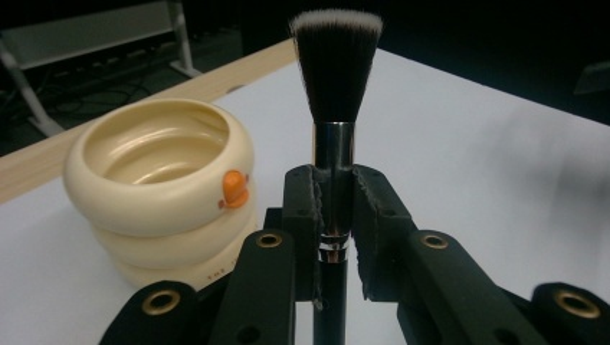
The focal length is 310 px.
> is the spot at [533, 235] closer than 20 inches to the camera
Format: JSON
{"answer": true}
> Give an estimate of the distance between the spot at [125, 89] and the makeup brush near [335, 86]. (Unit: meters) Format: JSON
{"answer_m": 1.915}
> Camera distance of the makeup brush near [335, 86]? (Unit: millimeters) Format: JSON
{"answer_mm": 85}
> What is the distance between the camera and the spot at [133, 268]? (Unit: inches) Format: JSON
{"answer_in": 7.4}
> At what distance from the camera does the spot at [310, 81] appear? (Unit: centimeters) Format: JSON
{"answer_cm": 8.7}
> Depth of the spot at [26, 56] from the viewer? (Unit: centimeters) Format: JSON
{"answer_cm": 128.9}
